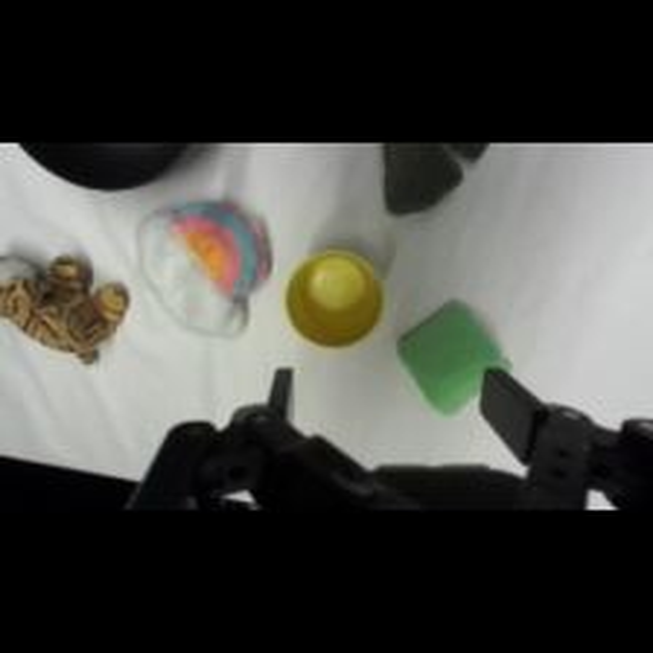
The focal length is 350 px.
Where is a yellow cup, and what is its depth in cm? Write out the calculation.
Position in the image: (336, 301)
Edge pixels: (292, 278), (378, 322)
Size in the image = √((378 - 292)² + (322 - 278)²) = 97 px
Actual size ≈ 8.8 cm
Distance = focal length × actual size / size in the image = 350 × 8.8 / 97 = 31.8 cm
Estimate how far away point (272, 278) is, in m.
0.36
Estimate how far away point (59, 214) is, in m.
0.35
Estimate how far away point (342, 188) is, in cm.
32.6
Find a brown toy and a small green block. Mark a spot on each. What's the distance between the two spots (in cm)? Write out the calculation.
Brown toy: pixel (59, 313), depth ≈ 30.5 cm
Small green block: pixel (450, 354), depth ≈ 33.2 cm
Offset across the image ≈ 34.9 cm
Depth offset = 33.2 - 30.5 = 2.7 cm
Total distance = √(offset across the image² + depth offset²) = √(34.9² + 2.7²) = 35.0 cm
